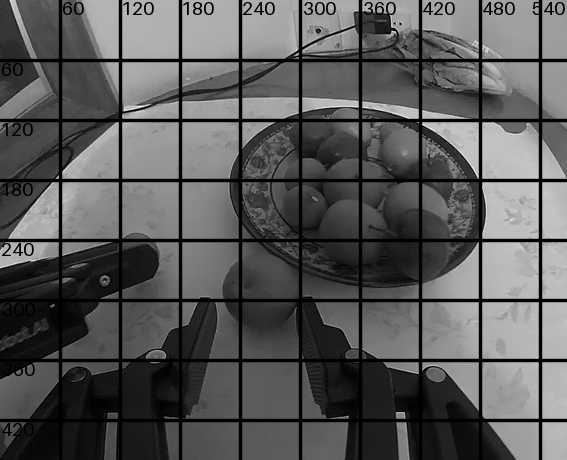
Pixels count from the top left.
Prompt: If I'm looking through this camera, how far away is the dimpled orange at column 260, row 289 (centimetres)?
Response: Approx. 11.1 cm.

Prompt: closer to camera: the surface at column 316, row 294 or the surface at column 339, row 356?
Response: The surface at column 339, row 356.

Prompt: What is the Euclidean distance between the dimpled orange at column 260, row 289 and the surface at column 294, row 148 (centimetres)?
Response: Approx. 12.7 cm.

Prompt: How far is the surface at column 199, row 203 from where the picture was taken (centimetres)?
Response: Approx. 19.2 cm.

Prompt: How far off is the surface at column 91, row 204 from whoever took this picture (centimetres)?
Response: Approx. 21.0 cm.

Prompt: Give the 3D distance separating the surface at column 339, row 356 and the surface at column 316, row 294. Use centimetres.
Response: Approx. 6.0 cm.

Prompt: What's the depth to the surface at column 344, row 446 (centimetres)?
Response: Approx. 9.0 cm.

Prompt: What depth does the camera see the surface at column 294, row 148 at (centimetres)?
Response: Approx. 20.2 cm.

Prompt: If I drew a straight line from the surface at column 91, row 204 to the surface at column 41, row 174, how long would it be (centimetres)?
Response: Approx. 21.1 cm.

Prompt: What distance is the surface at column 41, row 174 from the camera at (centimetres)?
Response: Approx. 28.8 cm.

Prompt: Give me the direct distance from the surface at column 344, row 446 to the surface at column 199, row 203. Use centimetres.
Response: Approx. 17.7 cm.

